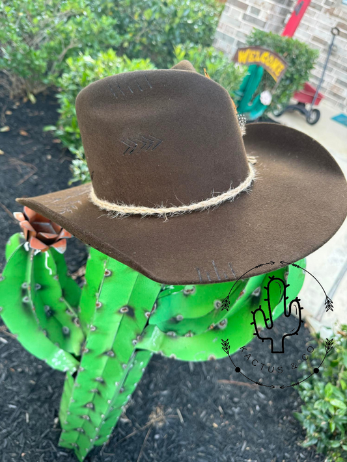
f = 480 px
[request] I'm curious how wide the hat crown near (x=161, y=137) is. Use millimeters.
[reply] 178 mm
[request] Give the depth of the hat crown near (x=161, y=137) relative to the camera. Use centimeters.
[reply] 49.2 cm
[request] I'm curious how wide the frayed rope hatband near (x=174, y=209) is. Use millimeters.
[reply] 10 mm
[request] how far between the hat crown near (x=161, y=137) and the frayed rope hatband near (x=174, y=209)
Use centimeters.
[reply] 7.6 cm
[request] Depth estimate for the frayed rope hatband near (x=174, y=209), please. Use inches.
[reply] 19.9 in
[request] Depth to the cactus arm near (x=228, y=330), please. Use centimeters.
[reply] 60.2 cm
